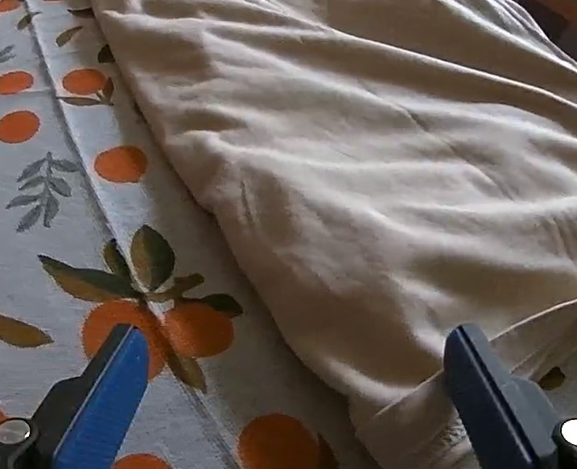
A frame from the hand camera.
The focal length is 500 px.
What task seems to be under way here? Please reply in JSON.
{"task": "handling or folding a piece of cloth", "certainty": "likely, but a single photo cannot confirm it"}

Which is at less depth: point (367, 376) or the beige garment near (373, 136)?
In this photo, of point (367, 376) and the beige garment near (373, 136), the one closer to the camera is point (367, 376).

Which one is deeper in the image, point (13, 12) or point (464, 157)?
Between point (464, 157) and point (13, 12), the more distant from the lens is point (13, 12).

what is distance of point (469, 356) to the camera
In this image, the depth of point (469, 356) is roughly 3.8 in.

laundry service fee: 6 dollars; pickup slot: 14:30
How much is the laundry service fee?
The laundry service fee is 6 dollars.

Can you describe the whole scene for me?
A wrinkled beige cloth item is spread across a pale surface covering decorated with orange fruits and green and brown leaves. Two blue-grey gripper fingers reach in from the bottom left and bottom right corners. Part of the beige fabric near the bottom right has a seam or folded band.

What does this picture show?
A piece of beige fabric, possibly a garment, lies on a cloth printed with oranges and leaves, with two gripper fingers at the bottom of the view.

